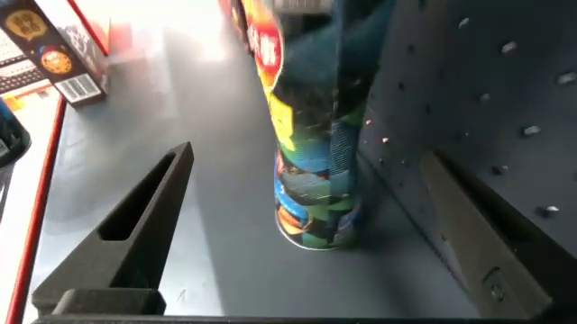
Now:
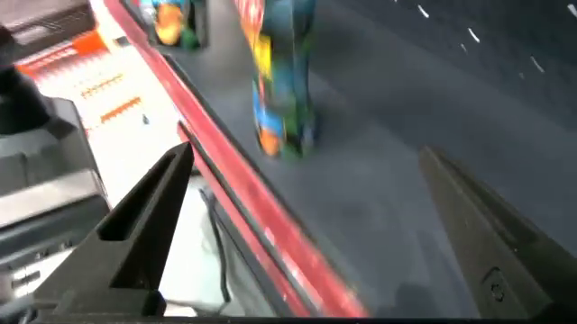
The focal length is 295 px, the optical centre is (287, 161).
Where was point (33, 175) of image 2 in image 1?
out of view
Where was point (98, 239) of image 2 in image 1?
on the gripper
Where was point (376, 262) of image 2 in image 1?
out of view
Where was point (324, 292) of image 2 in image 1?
out of view
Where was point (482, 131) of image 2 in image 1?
out of view
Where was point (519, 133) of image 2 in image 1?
out of view
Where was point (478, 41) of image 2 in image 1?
hidden
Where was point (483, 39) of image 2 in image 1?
hidden
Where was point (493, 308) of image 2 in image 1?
on the gripper
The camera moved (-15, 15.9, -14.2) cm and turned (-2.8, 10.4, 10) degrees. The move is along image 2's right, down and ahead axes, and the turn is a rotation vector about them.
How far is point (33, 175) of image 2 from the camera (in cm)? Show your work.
In image 1: out of view, so can't triangulate
Estimated depth ≈ 41.6 cm
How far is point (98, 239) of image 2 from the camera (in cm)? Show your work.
In image 1: it moves with the camera, so can't triangulate
Estimated depth ≈ 7.4 cm
